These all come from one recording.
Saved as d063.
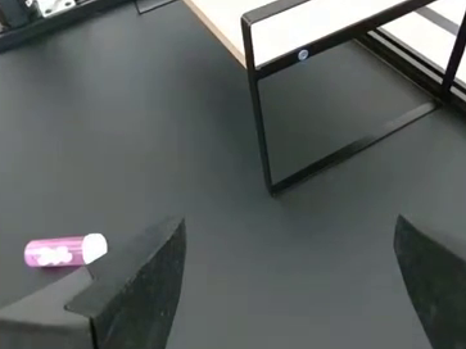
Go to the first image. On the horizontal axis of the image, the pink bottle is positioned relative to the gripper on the left.
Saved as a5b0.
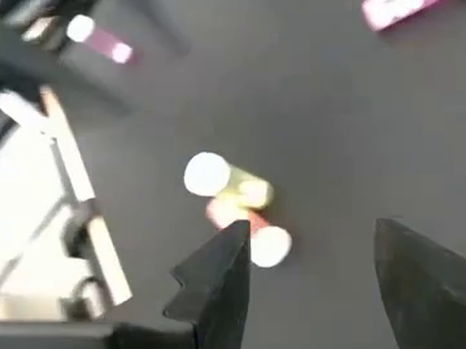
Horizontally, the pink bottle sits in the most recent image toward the right.
